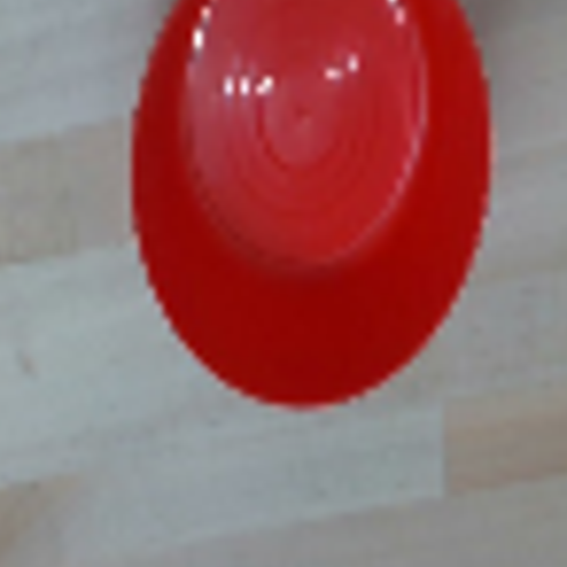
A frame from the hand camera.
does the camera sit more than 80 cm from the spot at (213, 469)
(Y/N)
N
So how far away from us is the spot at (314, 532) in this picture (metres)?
Somewhere near 0.383 m.
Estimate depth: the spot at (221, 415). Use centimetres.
That's 36.5 cm.
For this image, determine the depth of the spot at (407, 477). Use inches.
14.9 in or so.
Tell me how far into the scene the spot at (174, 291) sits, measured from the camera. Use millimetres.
I'd say 315 mm.
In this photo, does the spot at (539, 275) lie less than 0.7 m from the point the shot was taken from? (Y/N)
Y
